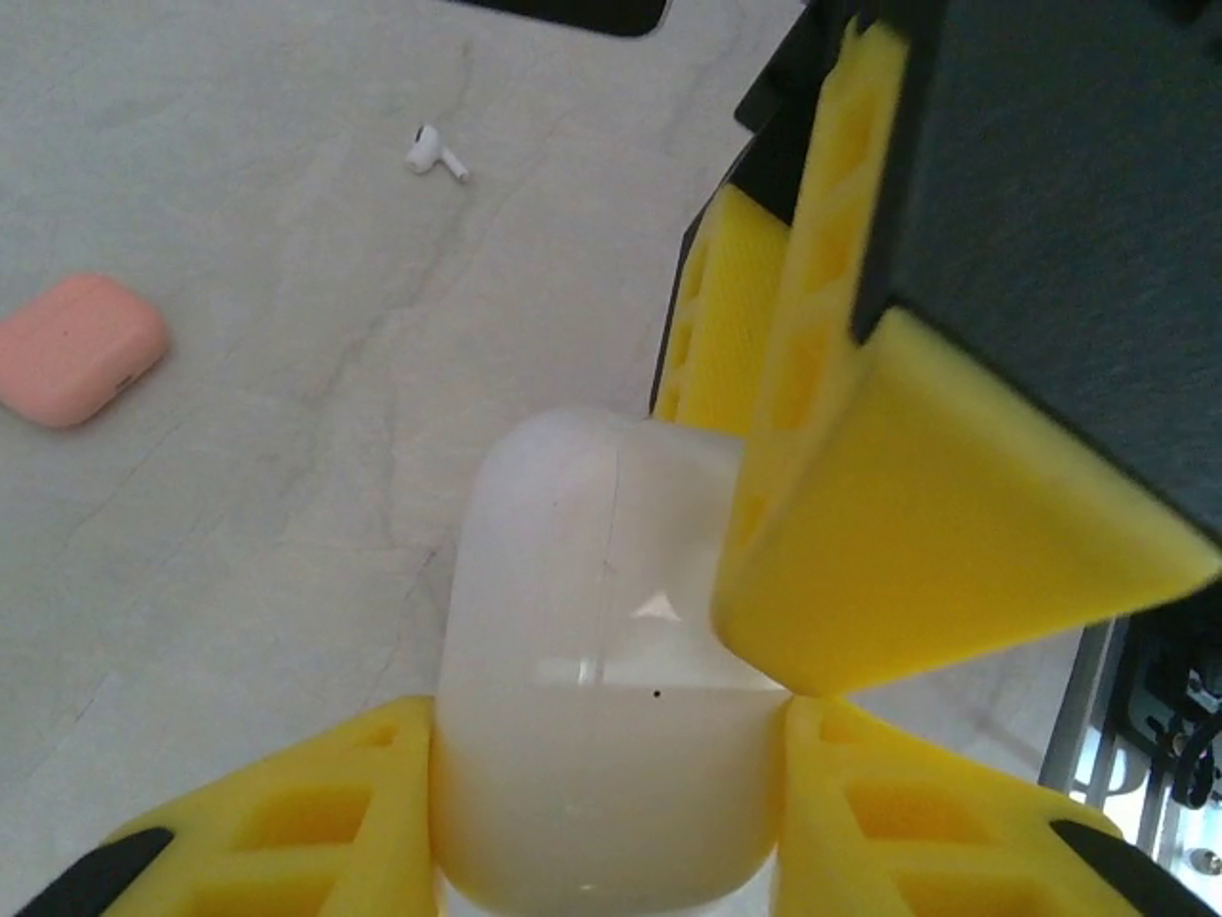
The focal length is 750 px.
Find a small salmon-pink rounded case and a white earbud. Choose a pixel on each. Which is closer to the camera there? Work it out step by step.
Small salmon-pink rounded case: pixel (83, 339), depth ~ 27.4 cm
White earbud: pixel (426, 151), depth ~ 37.1 cm
Comparison: 27.4 < 37.1
Closer to the camera: small salmon-pink rounded case
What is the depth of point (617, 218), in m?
0.402
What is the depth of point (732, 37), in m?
0.496
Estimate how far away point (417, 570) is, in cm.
29.8
